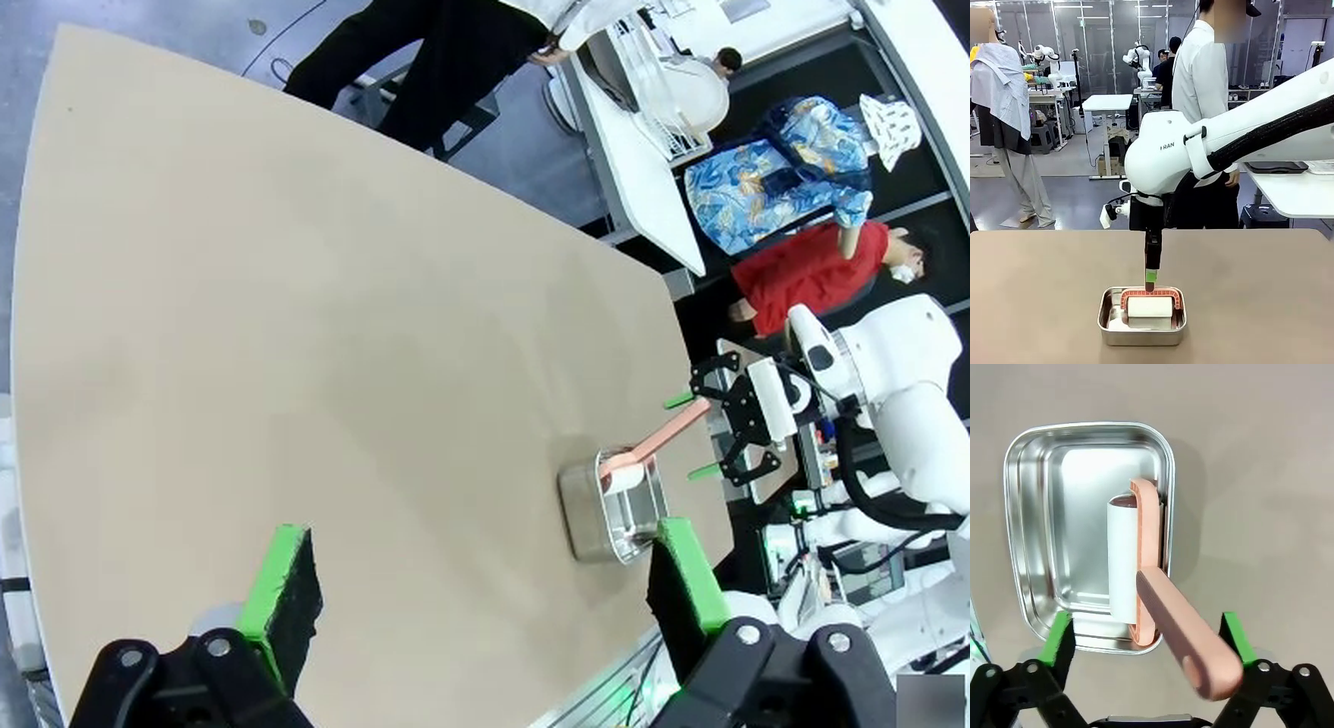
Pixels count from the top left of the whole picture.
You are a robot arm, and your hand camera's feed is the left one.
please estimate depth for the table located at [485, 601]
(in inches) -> 19.8 inches
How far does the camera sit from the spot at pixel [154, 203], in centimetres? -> 35.4 centimetres
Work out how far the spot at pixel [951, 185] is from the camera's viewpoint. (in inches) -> 122.3 inches
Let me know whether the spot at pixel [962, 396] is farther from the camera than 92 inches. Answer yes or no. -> Yes
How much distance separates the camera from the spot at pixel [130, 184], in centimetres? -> 34.2 centimetres
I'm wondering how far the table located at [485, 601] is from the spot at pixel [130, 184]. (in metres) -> 0.433 metres
